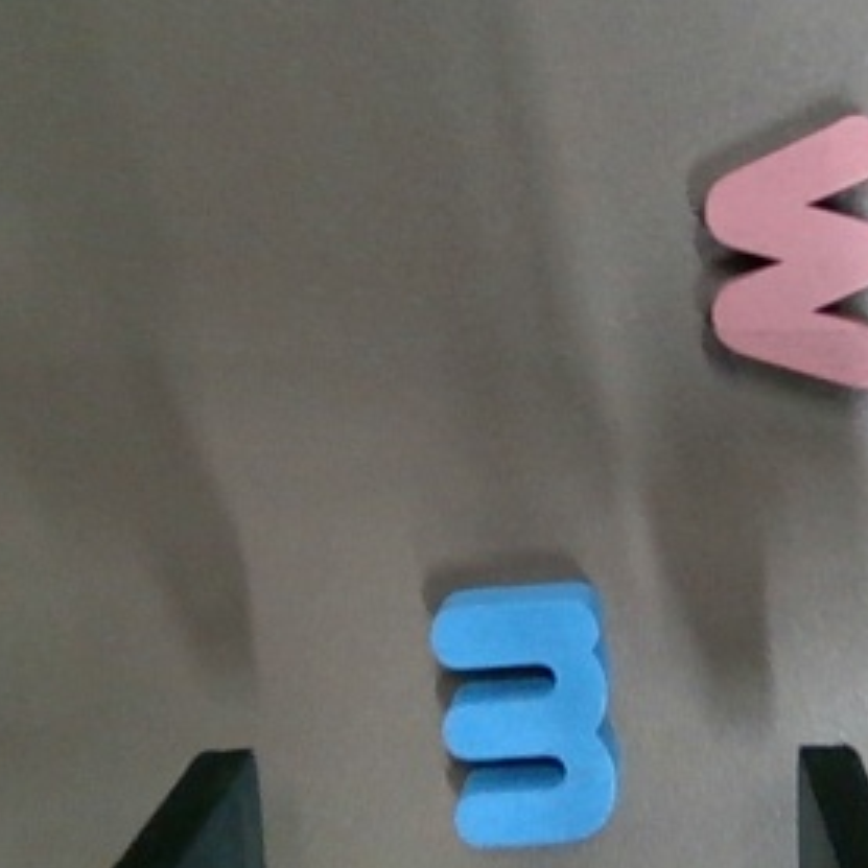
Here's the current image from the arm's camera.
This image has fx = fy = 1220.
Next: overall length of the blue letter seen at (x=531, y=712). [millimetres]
39mm.

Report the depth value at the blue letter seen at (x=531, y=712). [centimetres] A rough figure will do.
17cm.

